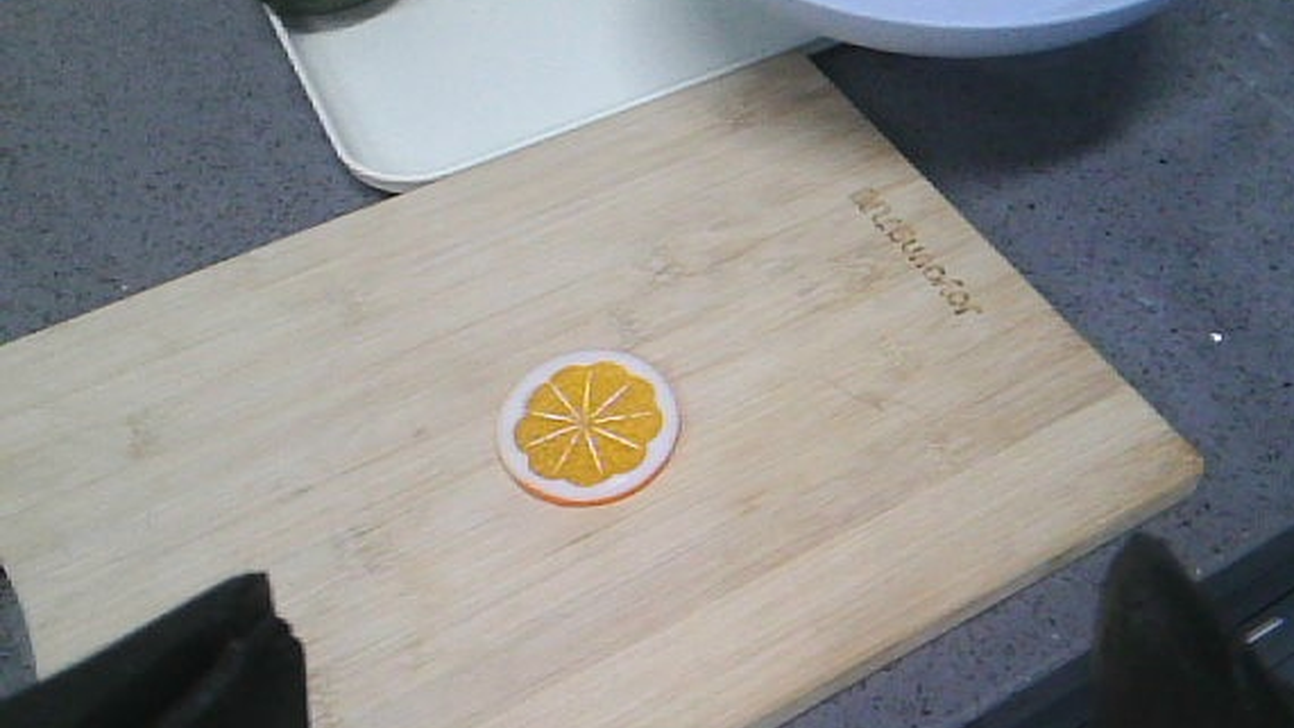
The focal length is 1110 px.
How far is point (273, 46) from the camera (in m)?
0.49
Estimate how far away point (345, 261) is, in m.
0.40
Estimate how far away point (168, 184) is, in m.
0.44
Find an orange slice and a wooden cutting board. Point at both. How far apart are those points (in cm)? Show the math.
Orange slice: at (592, 418), depth ≈ 35.1 cm
Wooden cutting board: at (909, 441), depth ≈ 34.6 cm
Gap in the image plane ≈ 10.0 cm
Depth gap = 35.1 − 34.6 = 0.5 cm
Total distance = √(gap in the image plane² + depth gap²) = √(10.0² + 0.5²) = 10.0 cm
